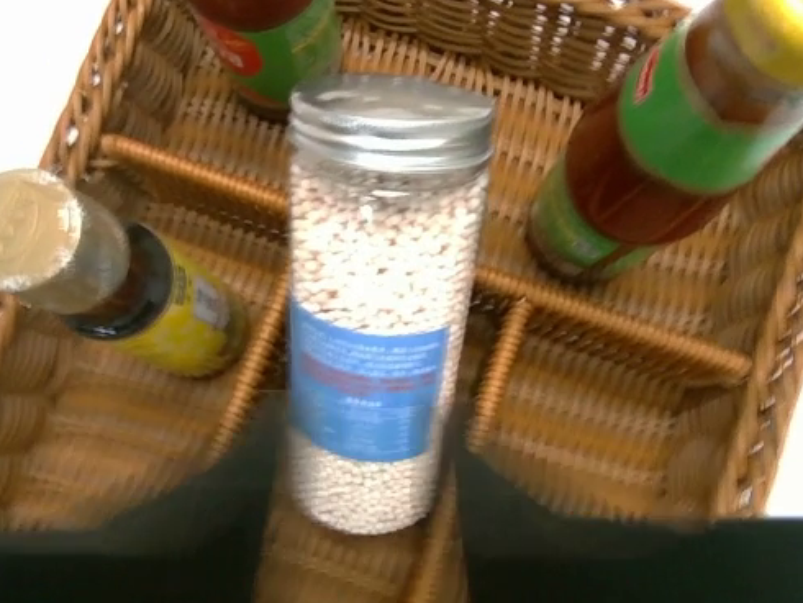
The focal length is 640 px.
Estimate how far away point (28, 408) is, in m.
0.263
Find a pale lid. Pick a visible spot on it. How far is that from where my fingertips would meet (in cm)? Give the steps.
Where the fingertips would meet: at (363, 408), depth ~ 14.9 cm
Pale lid: at (38, 241), depth ~ 13.7 cm
Forward = object depth - fingertip depth = 13.7 - 14.9 = -1.2 cm
Right of the fingertips ~ -6.9 cm
Down from the fingertips ~ -3.7 cm
Distance = sqrt(forward**2 + right**2 + down**2) = sqrt((-1.2)**2 + (-6.9)**2 + (-3.7)**2) = 7.9 cm
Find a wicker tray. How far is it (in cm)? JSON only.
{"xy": [636, 397], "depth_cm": 28.4}
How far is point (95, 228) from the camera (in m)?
0.144
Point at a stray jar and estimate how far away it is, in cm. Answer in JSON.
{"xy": [392, 148], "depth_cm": 13.9}
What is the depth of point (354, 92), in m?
0.158
